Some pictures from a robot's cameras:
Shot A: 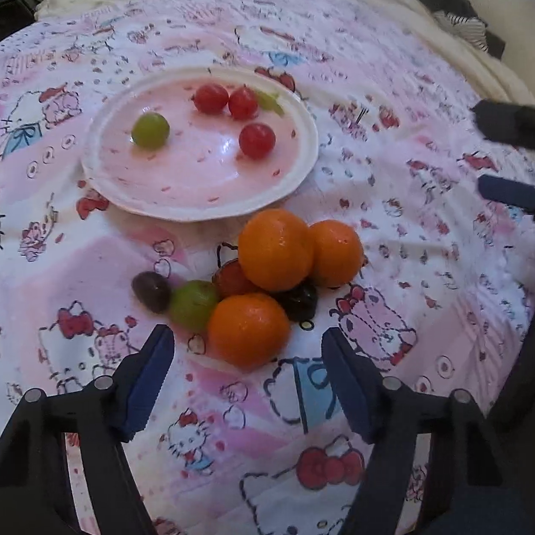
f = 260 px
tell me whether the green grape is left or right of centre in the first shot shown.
left
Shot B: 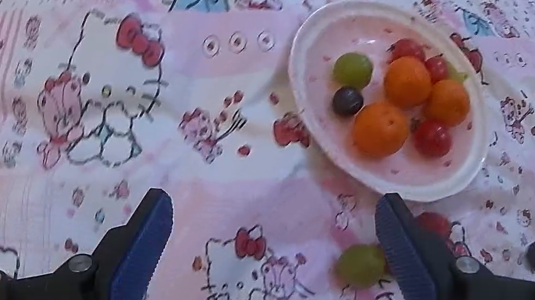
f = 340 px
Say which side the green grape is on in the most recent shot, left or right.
right
